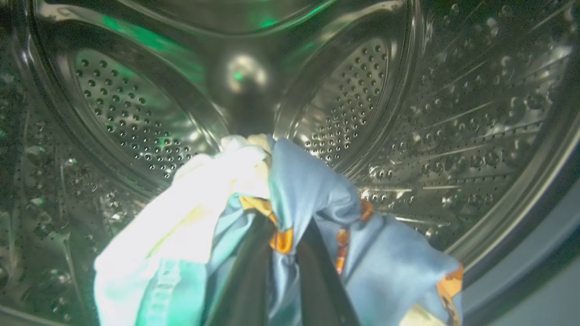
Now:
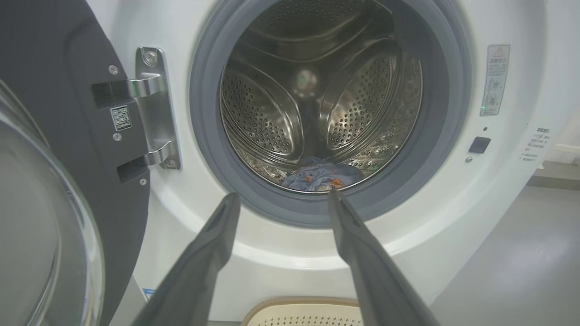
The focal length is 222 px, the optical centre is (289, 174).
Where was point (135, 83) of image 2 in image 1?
out of view
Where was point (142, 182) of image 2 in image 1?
out of view
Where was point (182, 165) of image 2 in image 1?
out of view
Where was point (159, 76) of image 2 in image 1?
out of view
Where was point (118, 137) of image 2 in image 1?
out of view
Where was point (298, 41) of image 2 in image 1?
out of view
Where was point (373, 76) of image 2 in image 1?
[360, 75]
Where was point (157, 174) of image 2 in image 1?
out of view
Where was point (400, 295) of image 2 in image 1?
on the gripper
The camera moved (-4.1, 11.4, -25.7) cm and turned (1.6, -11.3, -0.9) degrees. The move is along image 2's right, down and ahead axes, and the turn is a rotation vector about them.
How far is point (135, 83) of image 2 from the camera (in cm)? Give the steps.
Match in image 1: out of view, so can't triangulate
Depth ~ 20.1 cm
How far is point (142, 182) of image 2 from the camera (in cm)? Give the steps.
Match in image 1: out of view, so can't triangulate
Depth ~ 23.1 cm
